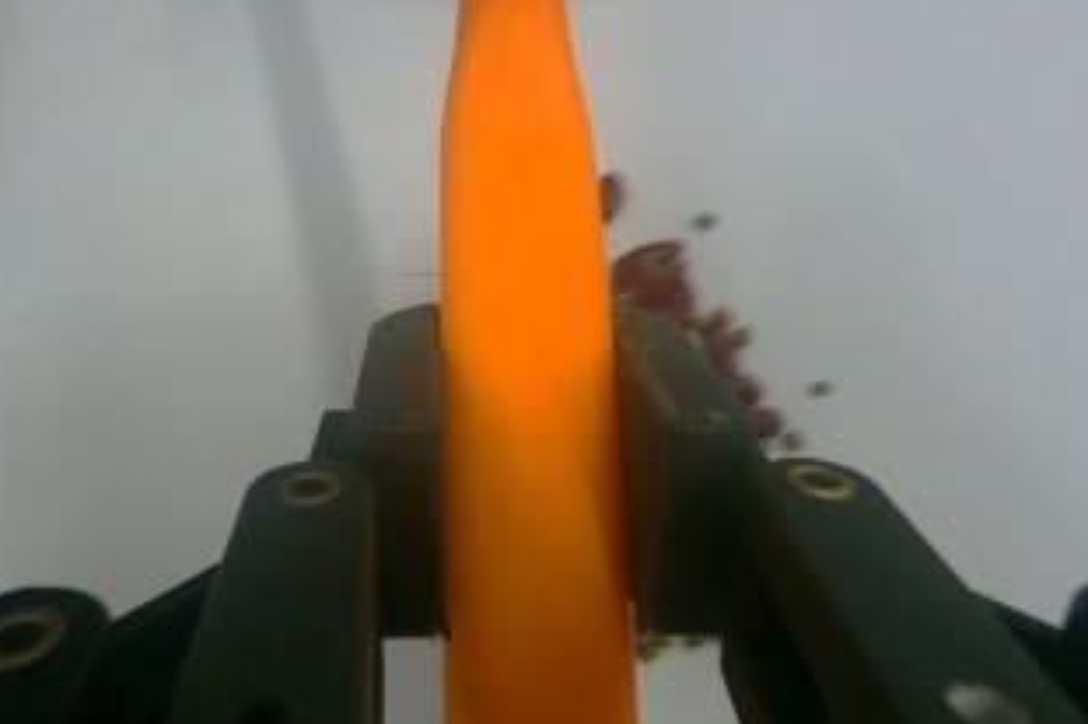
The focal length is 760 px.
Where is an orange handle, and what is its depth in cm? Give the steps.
Position in the image: (540, 652)
Edges: (444, 380), (612, 375)
Size in pixels = √((612 − 444)² + (380 − 375)²) = 168 px
Physical size ≈ 1.9 cm
Depth = focal length × physical size / size in pixels = 760 × 1.9 / 168 = 8.6 cm
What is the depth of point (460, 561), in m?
0.083
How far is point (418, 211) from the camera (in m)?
0.219
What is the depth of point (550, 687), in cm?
7.8
